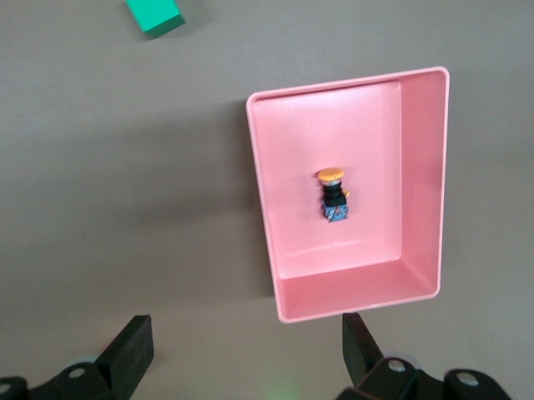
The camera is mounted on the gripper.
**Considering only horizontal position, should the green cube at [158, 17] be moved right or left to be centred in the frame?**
right

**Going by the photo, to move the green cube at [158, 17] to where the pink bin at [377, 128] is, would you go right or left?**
right

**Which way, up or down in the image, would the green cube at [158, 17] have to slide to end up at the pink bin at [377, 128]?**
down

